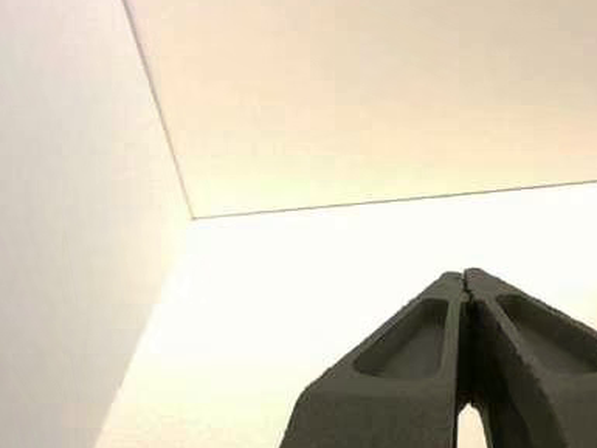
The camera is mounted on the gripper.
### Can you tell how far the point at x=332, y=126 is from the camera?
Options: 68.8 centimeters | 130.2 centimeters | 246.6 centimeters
68.8 centimeters

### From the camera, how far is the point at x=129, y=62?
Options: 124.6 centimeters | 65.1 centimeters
65.1 centimeters

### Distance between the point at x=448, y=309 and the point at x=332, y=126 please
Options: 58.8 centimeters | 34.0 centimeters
58.8 centimeters

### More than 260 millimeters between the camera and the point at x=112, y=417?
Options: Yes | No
Yes

